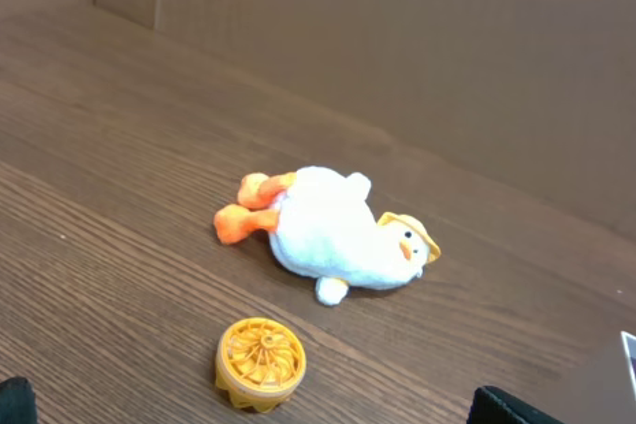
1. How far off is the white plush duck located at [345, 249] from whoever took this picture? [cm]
31
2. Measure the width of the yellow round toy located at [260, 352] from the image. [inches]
2
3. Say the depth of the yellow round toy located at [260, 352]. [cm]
25
